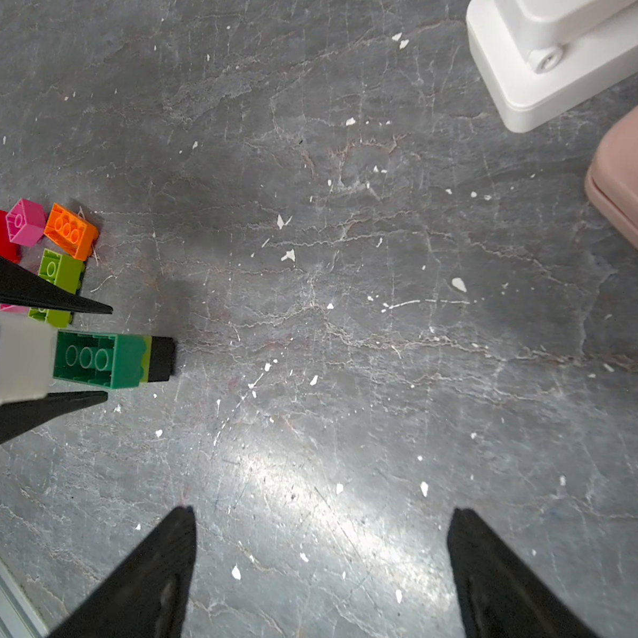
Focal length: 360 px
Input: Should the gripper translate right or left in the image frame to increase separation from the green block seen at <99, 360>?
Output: Right
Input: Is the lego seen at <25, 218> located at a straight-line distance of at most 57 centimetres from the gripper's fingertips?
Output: Yes
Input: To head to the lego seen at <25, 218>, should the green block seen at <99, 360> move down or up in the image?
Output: Up
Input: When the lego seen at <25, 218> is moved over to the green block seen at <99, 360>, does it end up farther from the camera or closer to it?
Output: Closer
